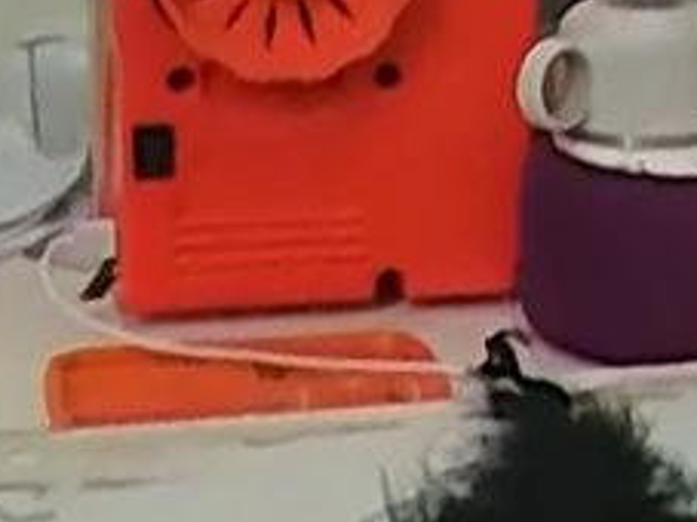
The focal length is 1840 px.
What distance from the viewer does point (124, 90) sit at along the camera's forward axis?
2.352 ft

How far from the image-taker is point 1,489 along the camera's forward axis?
553 mm

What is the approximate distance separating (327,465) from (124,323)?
7.64 inches

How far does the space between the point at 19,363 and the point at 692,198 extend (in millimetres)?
262

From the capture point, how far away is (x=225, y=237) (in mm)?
726

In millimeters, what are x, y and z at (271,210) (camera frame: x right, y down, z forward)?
(-30, -20, 721)

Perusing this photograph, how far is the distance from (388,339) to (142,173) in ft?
0.38

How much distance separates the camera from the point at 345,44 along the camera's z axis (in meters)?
0.70

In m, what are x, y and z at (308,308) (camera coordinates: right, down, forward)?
(-0.016, 0.019, 0.746)

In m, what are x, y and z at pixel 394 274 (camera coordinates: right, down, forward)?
(0.018, 0.006, 0.737)

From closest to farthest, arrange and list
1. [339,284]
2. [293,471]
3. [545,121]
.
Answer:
[293,471]
[545,121]
[339,284]

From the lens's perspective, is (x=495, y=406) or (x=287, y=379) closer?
(x=495, y=406)

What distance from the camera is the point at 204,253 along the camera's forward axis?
72.7cm

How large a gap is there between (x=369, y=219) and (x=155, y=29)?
0.369ft

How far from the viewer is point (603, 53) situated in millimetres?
658

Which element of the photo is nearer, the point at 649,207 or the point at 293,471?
the point at 293,471

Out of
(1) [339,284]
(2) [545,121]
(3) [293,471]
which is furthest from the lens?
(1) [339,284]

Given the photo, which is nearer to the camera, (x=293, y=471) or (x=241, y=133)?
(x=293, y=471)

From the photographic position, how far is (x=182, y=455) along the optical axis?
0.58 m

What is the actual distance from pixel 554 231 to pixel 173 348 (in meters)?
0.16

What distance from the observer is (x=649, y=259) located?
0.70 metres

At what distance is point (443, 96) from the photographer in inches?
27.74

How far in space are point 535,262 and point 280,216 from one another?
0.10m
